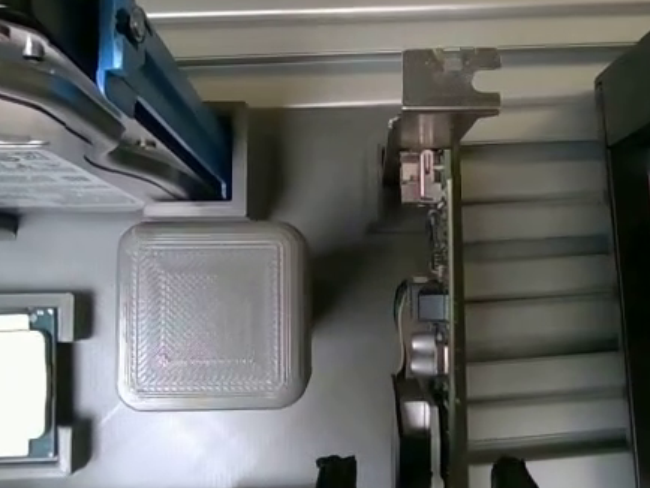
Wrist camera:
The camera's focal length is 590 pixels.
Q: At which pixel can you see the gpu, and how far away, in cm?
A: column 433, row 337, 15.5cm
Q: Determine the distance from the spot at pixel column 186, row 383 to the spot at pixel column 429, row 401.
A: The estimated distance from the spot at pixel column 429, row 401 to the spot at pixel column 186, row 383 is 8.3cm.
